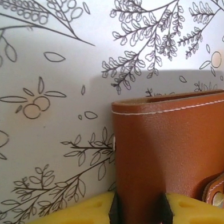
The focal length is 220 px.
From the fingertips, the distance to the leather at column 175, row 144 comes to 1 inch.
